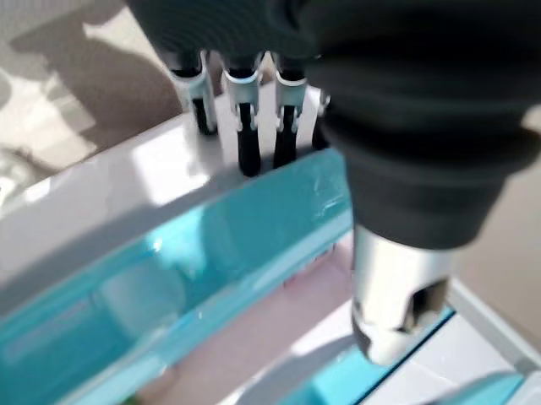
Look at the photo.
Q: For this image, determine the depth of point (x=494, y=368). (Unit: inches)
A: Depth: 8 in.
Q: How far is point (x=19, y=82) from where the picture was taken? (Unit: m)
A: I'd estimate 0.48 m.
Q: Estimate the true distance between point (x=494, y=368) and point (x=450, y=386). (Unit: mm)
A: About 41 mm, straight-line.
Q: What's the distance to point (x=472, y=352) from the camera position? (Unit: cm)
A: I'd say 22 cm.
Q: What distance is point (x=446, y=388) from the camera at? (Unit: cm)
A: Depth: 21 cm.
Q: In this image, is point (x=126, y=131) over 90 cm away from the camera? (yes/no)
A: No
